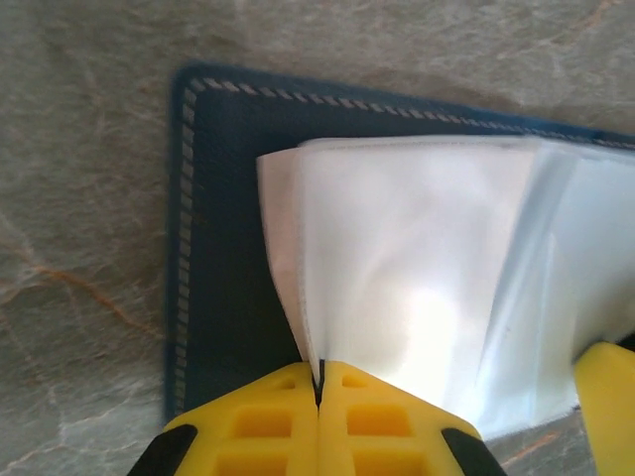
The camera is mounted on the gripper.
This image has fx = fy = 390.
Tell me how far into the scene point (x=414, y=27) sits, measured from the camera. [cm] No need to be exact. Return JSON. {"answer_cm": 8}
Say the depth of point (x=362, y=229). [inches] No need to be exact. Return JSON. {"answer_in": 3}
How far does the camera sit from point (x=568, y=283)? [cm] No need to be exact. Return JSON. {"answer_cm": 11}
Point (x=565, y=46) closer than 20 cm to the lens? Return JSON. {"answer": true}
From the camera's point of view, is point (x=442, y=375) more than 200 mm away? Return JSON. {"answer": false}
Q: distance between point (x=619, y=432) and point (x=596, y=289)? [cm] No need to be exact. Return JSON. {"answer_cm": 4}
